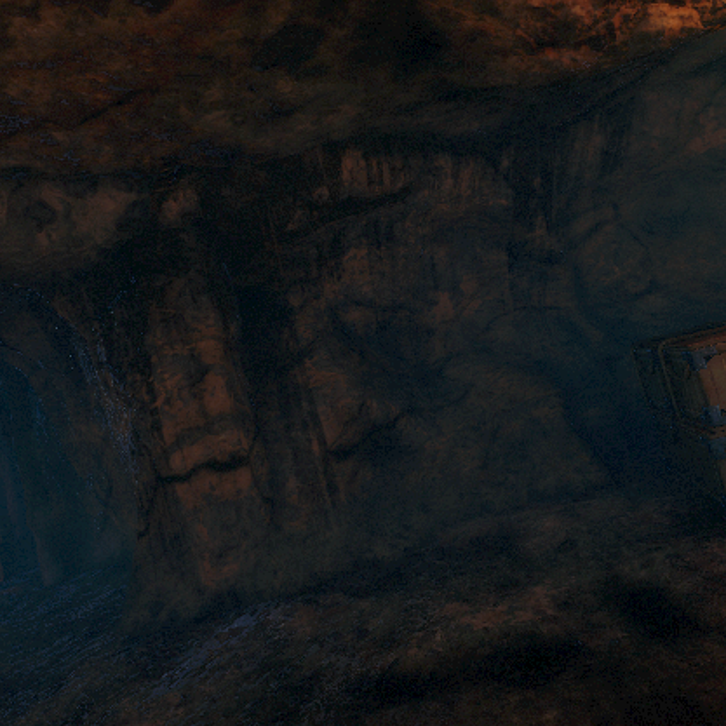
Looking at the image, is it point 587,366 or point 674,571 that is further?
point 587,366

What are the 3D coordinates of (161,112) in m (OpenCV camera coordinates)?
(-1.95, -2.44, 5.30)

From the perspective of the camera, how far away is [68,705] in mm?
5358

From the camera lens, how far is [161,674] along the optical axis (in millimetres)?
5519

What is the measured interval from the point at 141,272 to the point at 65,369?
10.6 ft

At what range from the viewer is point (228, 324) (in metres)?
7.14

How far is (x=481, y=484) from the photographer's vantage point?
7.91 meters

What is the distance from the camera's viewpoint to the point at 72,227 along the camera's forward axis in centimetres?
629

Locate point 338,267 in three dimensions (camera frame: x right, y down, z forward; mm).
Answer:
(-350, -1446, 8234)

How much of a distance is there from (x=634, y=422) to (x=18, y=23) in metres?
9.20

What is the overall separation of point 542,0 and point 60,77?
13.0 ft

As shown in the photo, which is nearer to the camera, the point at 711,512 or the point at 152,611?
the point at 711,512

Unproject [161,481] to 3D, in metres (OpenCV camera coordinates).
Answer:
(-2.35, 1.36, 6.70)

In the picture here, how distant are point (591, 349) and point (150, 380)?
23.8 feet

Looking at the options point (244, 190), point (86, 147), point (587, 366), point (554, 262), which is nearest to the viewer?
point (86, 147)

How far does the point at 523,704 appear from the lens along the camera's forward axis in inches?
141

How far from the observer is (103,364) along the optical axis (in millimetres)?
7471

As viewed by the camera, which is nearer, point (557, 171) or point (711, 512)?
point (711, 512)

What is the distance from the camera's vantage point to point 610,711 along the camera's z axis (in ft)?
10.8

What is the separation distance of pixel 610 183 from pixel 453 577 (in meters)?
6.78

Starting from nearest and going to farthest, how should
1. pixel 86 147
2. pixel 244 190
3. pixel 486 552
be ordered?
pixel 86 147
pixel 486 552
pixel 244 190

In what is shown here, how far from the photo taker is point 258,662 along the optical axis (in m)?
5.21

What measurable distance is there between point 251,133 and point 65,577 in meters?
9.40
